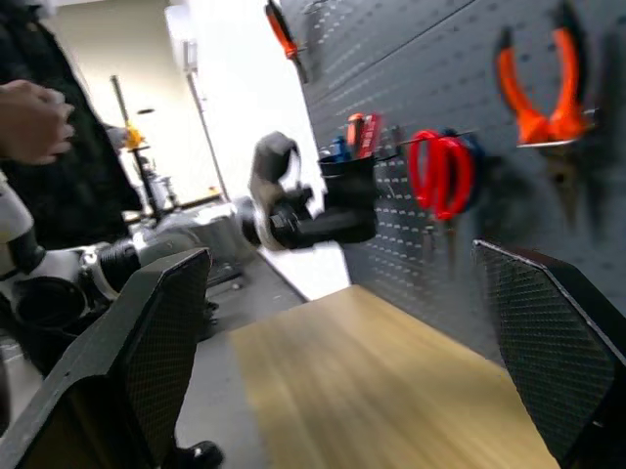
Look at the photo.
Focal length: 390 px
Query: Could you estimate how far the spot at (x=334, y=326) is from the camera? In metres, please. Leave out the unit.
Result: 0.685
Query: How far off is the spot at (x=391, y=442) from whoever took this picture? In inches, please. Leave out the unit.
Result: 15.6
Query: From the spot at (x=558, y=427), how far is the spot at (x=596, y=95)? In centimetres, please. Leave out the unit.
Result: 26.2
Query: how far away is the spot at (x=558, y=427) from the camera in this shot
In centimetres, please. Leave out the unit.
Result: 7.1
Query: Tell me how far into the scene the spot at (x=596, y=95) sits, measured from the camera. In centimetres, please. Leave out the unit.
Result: 25.0
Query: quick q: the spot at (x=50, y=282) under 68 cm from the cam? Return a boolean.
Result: true
